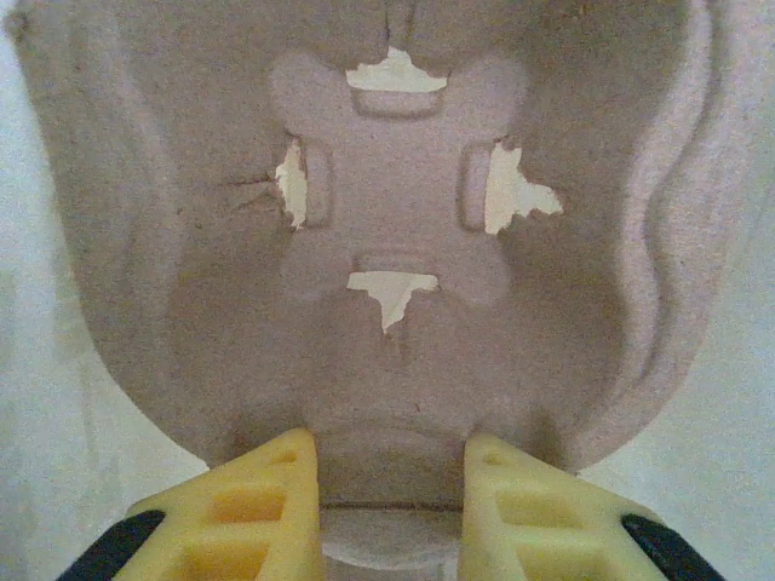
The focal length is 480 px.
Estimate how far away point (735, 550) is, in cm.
27.8
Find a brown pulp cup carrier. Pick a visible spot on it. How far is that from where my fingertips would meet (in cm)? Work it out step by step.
Where the fingertips would meet: pixel (392, 460), depth ≈ 9.4 cm
Brown pulp cup carrier: pixel (400, 230), depth ≈ 11.6 cm
Forward = object depth - fingertip depth = 11.6 - 9.4 = 2.2 cm
Right of the fingertips ≈ 0.2 cm
Down from the fingertips ≈ -4.8 cm
Distance = √(forward² + right² + down²) = √(2.2² + 0.2² + (-4.8)²) = 5.3 cm
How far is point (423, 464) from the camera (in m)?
0.083
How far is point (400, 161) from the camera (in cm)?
11.2
